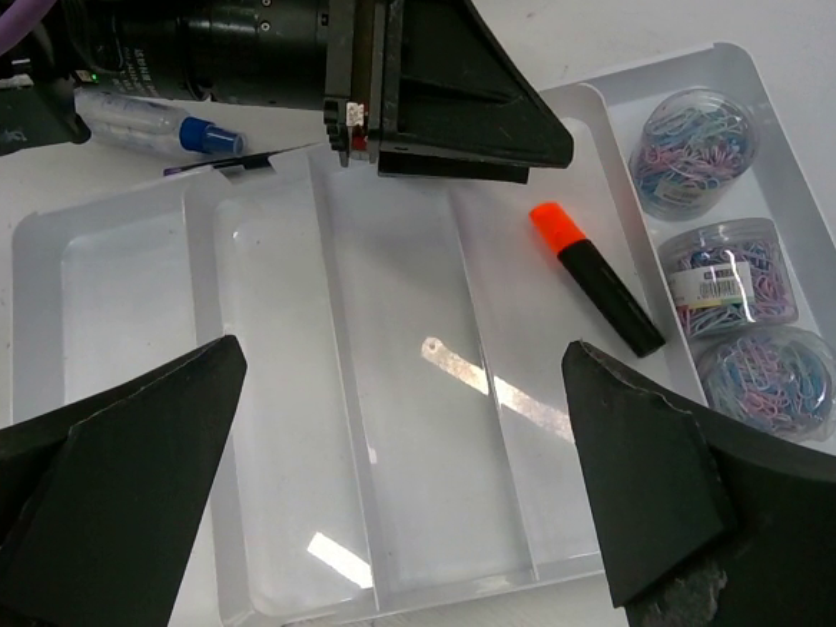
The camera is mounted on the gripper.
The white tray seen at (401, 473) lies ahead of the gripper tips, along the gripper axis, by four centimetres.
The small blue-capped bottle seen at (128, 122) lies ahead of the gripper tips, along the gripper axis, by twenty-five centimetres.
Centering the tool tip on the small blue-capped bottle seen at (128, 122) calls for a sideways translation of twenty centimetres left.
